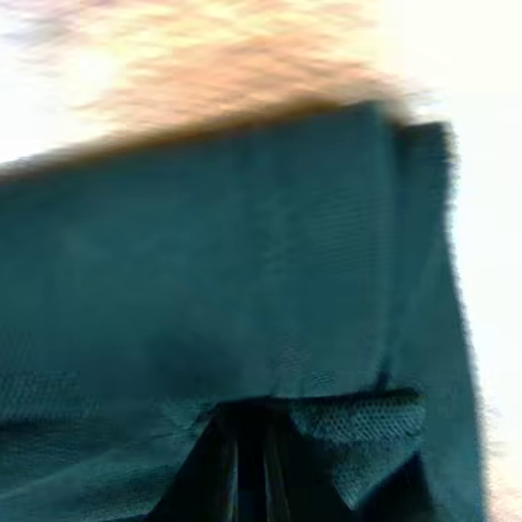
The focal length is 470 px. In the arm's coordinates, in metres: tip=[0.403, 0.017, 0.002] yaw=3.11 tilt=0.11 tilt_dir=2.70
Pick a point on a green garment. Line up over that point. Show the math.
Green garment: at (44, 311)
Where the gripper would land: (257, 411)
Gap right in the image ≈ -0.040 m
Gap up in the image ≈ 0.026 m
Image right, in the arm's axes = (cos(yaw), sin(yaw)) = (cos(3.11), sin(3.11)) = (-1.000, 0.032)
Image up, in the arm's axes = (-sin(yaw), cos(yaw)) = (-0.032, -1.000)
Move = gap right * image right + gap up * image up = -0.040 * (-1.000, 0.032) + 0.026 * (-0.032, -1.000) = (0.039, -0.027) m
Goal = tip + move = (0.403, 0.017) + (0.039, -0.027) = (0.442, -0.010) m
Length of the move = sqrt(0.039^2 + (-0.027)^2) = 0.047 m
Lined up before moving (within 0.02 m)? 0.047 >= 0.02, so no
